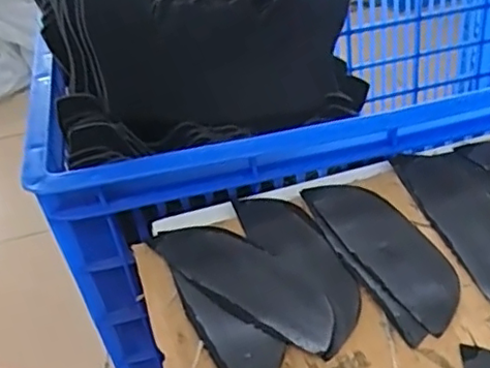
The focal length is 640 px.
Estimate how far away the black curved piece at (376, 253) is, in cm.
41.0
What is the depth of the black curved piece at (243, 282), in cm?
39.4
